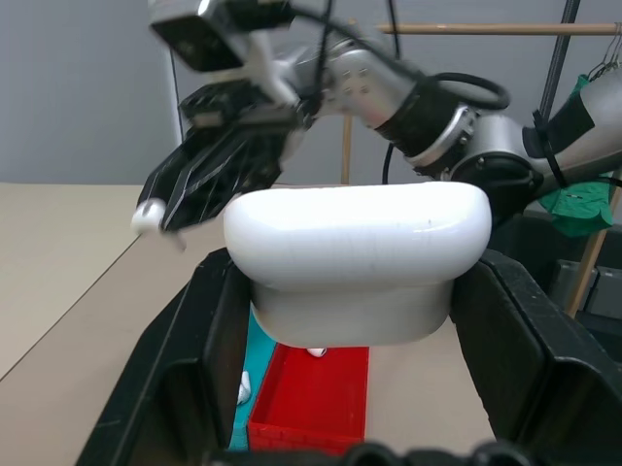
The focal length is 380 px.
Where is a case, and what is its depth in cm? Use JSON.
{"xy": [357, 250], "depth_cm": 7.3}
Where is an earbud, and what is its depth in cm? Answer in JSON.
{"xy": [148, 216], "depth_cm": 15.5}
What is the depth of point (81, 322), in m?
0.37
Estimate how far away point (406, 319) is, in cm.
8.9
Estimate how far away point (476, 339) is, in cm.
7.8
